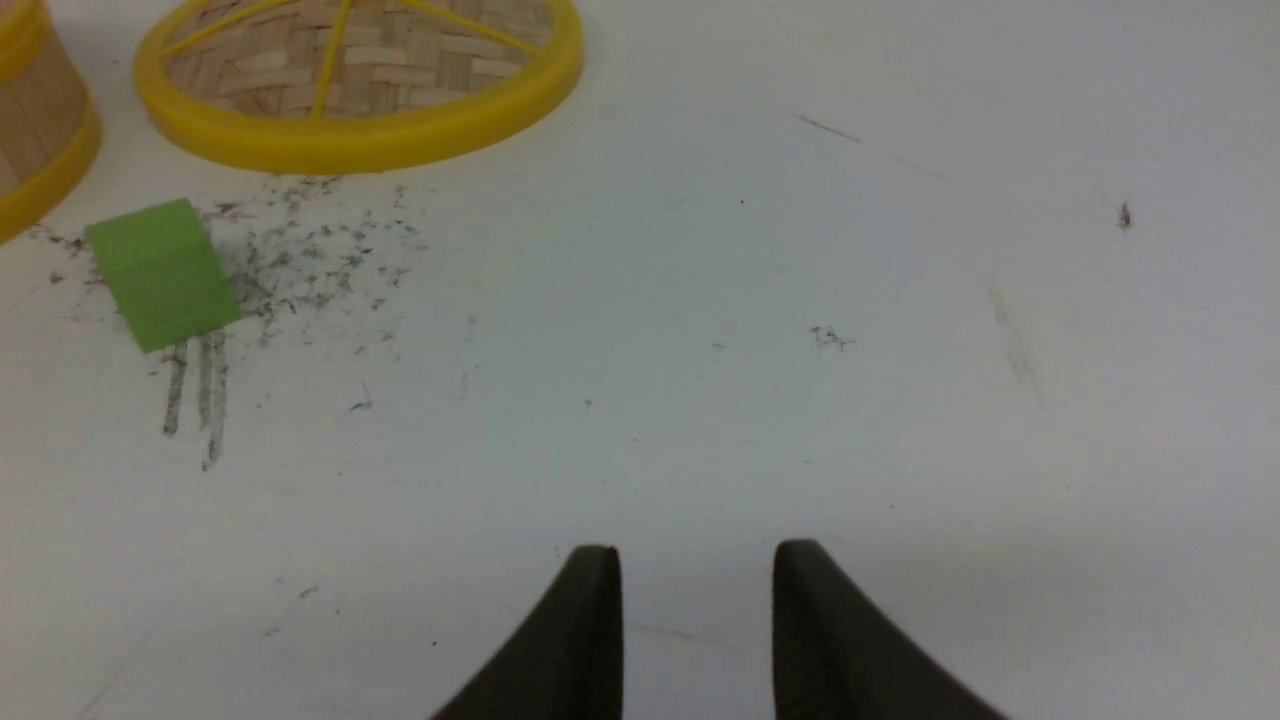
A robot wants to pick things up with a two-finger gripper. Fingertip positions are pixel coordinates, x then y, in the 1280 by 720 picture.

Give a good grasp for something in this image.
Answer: [[89, 324], [256, 267]]

